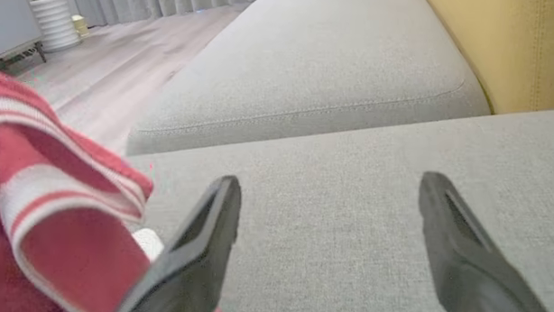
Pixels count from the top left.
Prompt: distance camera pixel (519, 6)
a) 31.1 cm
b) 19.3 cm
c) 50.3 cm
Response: c

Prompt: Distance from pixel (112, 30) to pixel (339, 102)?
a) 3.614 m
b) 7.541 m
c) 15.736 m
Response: a

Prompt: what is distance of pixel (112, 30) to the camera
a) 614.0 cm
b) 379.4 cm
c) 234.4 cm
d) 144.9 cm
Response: b

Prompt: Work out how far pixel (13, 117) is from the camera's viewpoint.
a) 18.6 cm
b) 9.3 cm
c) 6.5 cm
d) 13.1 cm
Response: a

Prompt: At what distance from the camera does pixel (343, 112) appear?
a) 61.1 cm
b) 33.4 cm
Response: a

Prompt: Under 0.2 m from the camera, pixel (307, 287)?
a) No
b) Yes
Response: a

